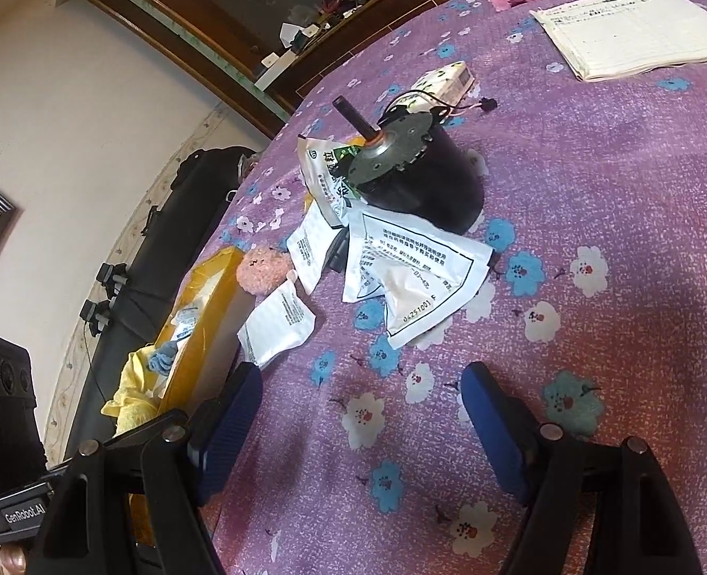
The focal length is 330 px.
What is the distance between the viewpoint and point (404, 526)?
0.336ft

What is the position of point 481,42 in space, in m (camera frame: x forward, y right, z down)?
(0.259, 0.139, -0.267)

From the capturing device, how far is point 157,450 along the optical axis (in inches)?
2.58

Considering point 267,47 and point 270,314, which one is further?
point 267,47

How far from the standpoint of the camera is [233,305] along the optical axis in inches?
10.83

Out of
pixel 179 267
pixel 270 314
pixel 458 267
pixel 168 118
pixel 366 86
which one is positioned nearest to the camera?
pixel 458 267

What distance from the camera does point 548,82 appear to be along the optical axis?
15.6 centimetres

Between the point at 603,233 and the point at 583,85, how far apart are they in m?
0.12

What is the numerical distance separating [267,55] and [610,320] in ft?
5.74

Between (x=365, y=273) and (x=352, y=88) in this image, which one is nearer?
(x=365, y=273)

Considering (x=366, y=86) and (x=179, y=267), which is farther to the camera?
(x=179, y=267)

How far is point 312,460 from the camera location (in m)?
0.15

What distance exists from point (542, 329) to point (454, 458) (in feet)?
0.20

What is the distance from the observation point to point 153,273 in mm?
1166

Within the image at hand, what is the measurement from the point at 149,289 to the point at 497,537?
1.38m

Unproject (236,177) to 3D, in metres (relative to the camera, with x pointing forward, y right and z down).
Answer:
(1.411, -0.561, -0.518)

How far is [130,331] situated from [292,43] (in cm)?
136.9

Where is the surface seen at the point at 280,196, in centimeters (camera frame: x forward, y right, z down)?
(36.2, -8.6, -10.5)

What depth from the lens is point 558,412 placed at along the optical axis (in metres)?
0.09

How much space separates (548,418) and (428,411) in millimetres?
52

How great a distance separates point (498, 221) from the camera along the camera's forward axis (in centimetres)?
15.0

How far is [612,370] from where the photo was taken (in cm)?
8.1

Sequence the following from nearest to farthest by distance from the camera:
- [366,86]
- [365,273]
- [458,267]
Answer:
[458,267], [365,273], [366,86]
